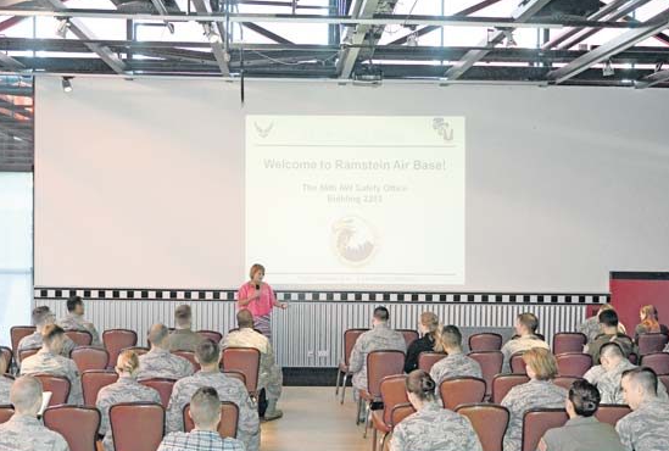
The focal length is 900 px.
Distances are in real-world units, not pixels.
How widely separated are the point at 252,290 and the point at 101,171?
318 centimetres

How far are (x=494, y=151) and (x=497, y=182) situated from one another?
1.58 ft

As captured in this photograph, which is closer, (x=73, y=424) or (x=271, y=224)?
(x=73, y=424)

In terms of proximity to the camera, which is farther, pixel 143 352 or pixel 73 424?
pixel 143 352

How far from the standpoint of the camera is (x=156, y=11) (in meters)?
9.54

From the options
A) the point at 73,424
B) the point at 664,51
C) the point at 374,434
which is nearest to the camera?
the point at 73,424

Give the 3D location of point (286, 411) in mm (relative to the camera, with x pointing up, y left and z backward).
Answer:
(-2427, 620, -11777)

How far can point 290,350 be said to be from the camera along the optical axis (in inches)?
553

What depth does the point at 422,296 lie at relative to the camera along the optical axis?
14.0 metres

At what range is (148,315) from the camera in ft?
45.9

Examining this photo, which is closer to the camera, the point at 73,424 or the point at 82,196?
the point at 73,424

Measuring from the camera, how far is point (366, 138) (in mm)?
14044

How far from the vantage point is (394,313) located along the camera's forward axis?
14013mm

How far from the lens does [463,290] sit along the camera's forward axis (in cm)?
1408

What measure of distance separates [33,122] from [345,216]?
5018mm

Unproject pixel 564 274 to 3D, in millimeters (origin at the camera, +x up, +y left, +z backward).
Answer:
(-776, -3623, -14157)

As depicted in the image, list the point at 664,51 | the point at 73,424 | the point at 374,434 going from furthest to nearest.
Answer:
the point at 664,51 > the point at 374,434 > the point at 73,424

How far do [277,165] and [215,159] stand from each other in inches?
37.9

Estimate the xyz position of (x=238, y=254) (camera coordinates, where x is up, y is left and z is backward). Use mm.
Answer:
(-443, 1486, -13969)

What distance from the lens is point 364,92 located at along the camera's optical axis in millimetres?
14084

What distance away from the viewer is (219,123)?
1401 cm

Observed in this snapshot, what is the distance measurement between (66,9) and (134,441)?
4.66 meters

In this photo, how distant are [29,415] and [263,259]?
828 centimetres
